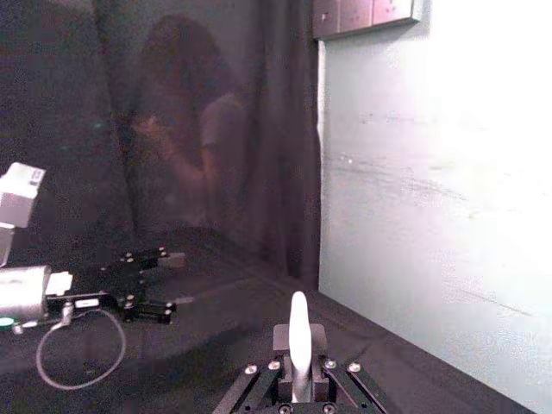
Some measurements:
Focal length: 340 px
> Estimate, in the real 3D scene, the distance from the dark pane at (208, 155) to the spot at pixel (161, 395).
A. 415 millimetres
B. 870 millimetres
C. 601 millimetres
C
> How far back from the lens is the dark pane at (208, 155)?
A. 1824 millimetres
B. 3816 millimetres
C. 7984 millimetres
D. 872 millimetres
D
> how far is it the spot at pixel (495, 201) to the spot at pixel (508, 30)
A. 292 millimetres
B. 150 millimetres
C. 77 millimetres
A
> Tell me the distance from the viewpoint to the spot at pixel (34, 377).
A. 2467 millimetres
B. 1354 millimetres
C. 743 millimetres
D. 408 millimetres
D
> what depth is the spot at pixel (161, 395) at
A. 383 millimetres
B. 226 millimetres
A
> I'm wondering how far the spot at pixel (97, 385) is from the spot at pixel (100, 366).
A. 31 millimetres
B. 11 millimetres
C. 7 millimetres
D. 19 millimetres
A
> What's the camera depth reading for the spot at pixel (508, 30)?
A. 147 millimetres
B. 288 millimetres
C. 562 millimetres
C
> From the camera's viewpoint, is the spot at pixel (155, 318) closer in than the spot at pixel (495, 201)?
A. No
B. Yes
B
